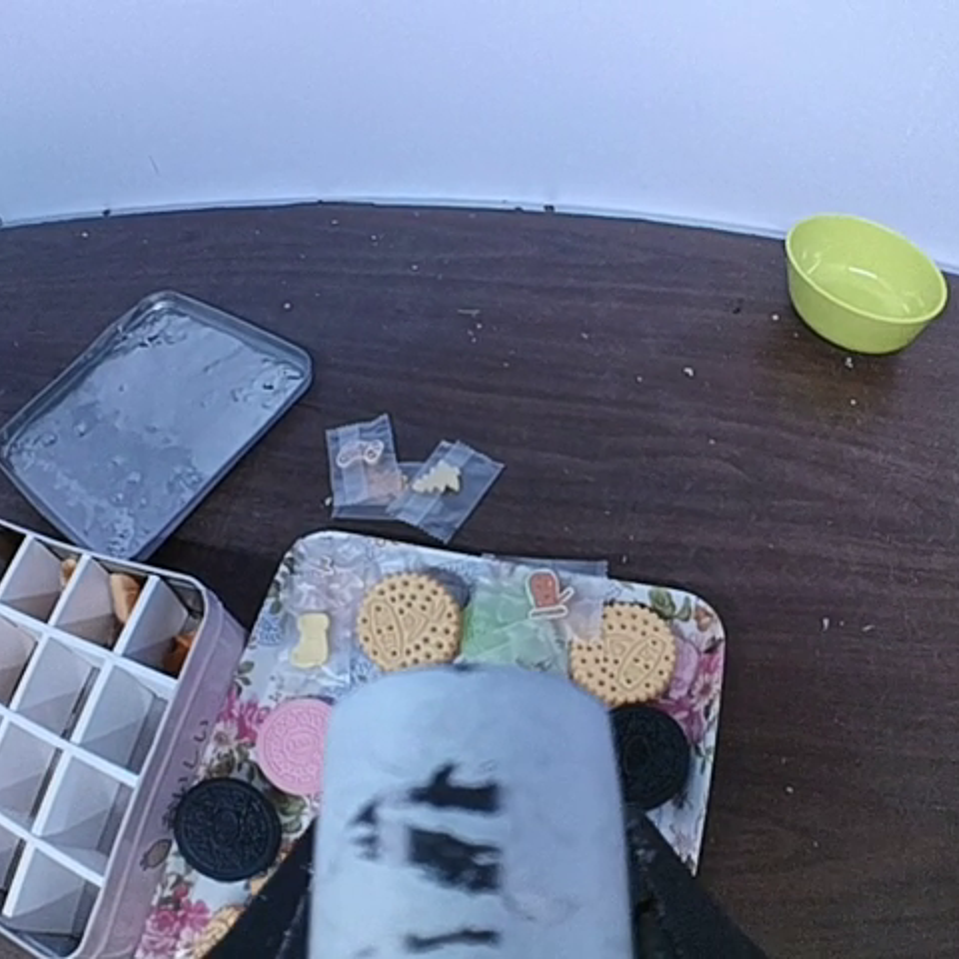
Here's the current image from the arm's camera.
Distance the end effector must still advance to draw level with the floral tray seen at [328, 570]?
Approx. 212 mm.
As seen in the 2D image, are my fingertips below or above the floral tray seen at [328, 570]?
Below.
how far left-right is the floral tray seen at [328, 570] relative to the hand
Left by 70 mm.
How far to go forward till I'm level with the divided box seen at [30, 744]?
Approx. 118 mm.
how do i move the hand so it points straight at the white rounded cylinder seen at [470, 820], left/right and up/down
Left by 1 mm, up by 27 mm.
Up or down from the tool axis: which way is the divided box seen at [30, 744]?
Down.
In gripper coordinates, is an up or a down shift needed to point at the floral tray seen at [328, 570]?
Down.
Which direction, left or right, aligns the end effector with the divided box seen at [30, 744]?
Left.
